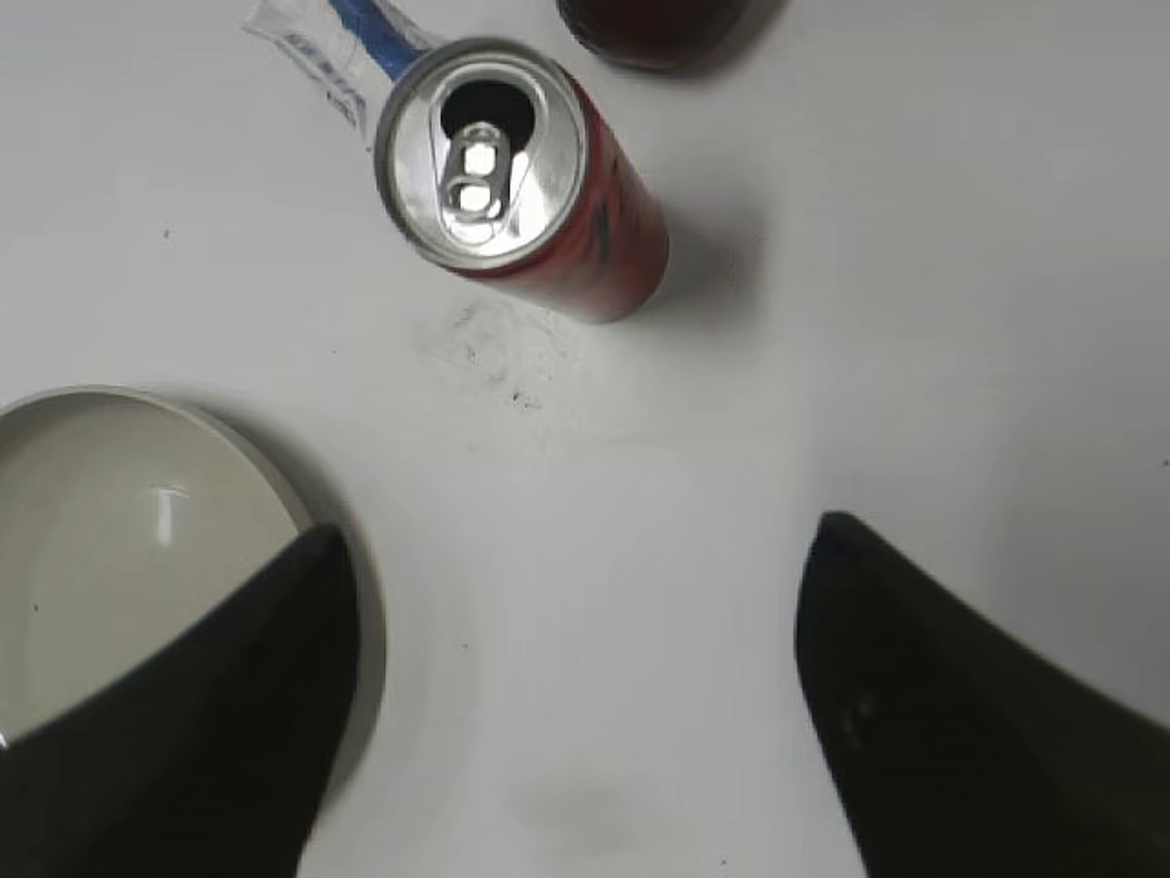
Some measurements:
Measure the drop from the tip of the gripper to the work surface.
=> 223 mm.
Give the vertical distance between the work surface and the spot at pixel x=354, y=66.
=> 96 mm.
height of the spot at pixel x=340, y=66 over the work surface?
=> 95 mm.
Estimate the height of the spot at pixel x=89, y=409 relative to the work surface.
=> 18 mm.
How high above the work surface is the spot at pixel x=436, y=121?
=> 139 mm.
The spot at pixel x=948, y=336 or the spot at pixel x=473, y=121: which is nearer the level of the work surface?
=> The spot at pixel x=948, y=336.
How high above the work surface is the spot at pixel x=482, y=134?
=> 139 mm.
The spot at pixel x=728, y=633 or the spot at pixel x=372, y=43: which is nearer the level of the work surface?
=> The spot at pixel x=728, y=633.
